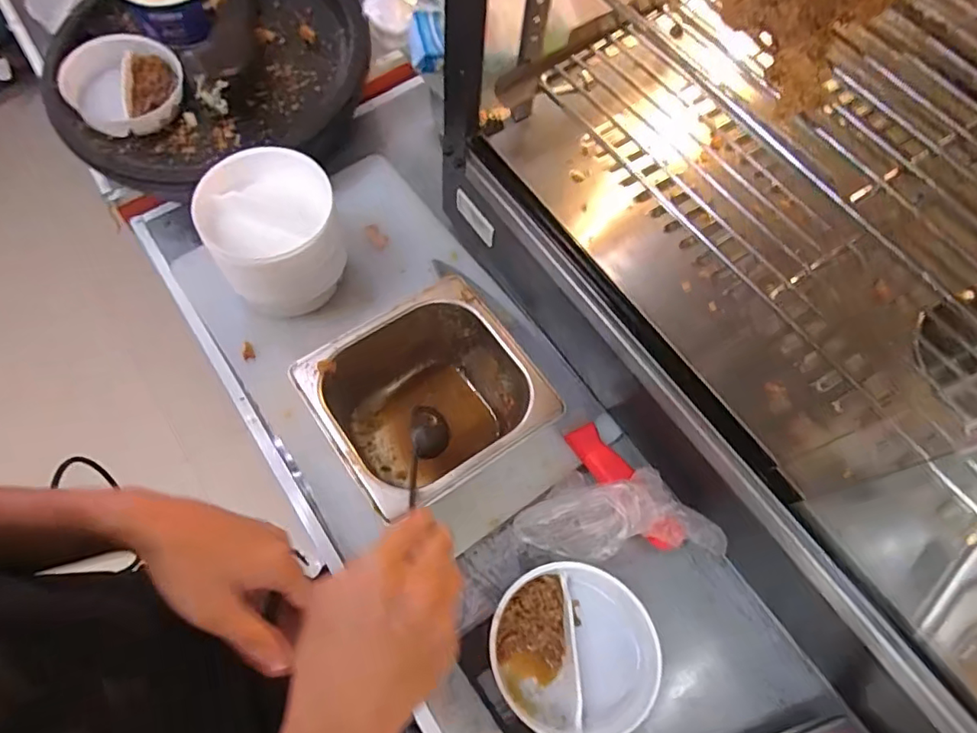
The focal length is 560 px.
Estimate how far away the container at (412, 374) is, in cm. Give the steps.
Edges: (335, 454), (515, 339)
Physical size ≈ 19.2 cm
Size in the image = √((515 − 335)² + (454 − 339)²) = 214 px
Depth = focal length × physical size / size in the image = 560 × 19.2 / 214 = 50.2 cm
